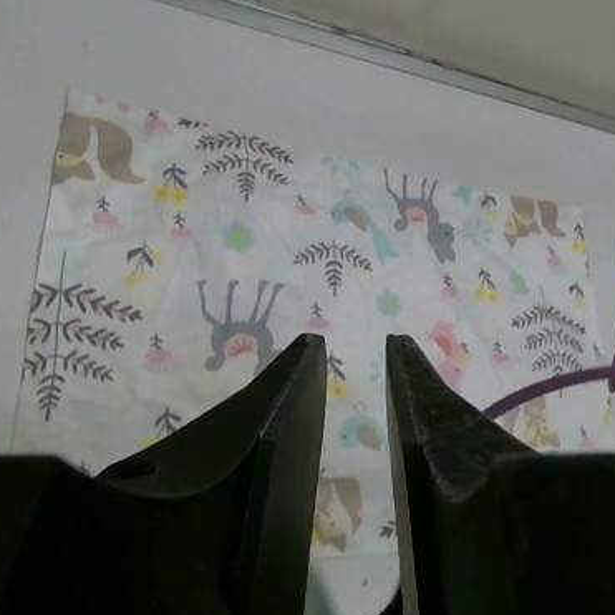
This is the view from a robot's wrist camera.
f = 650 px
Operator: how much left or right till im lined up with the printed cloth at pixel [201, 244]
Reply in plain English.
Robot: Should be 13.3 centimetres left.
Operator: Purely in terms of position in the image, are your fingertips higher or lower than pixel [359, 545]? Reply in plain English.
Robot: The fingertips are higher in the image.
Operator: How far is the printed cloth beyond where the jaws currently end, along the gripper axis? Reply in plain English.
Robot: Approximately 26.1 centimetres.
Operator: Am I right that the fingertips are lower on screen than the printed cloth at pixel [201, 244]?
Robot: Yes.
